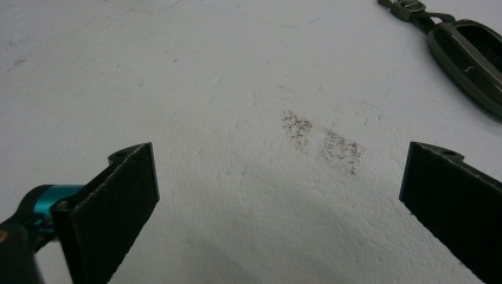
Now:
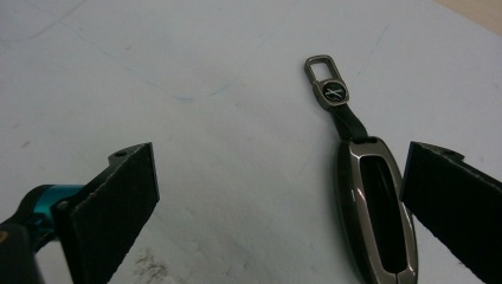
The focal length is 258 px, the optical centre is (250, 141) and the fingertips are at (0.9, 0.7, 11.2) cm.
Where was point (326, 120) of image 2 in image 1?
[409, 27]
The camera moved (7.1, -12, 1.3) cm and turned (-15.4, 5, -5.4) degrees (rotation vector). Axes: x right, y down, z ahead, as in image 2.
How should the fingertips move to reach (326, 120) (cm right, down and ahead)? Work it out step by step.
Match in image 1: (409, 27)
Lens distortion: small
Without the rotation = (409, 27) rotated by (15.4, -5, 5.4) degrees = (416, -42)
Parallax in y = -42 − 120 = -162 px
Pixels from centre = -42 − 141 = -183 px
Depth = (focal length × move down − pixels from centre × move ahead) / parallax = (258 × (-12) − (-183) × 1.3) / (-162) = (-3096 − (-237.9)) / (-162) = -2858.1 / (-162) = 17.6 cm
Right of the camera = (x − centre x) × depth / focal length = (326 − 250) × 17.6 / 258 = 5.2 cm
Down from the camera = (y − centre y) × depth / focal length = (120 − 141) × 17.6 / 258 = -1.4 cm
Offset = (right, down, depth) − fingertips = (5.2, -1.4, 17.6) − (0.9, 0.7, 11.2) = (4.3, -2.1, 6.4) cm
If I closed now, would that point be between the fingertips? no
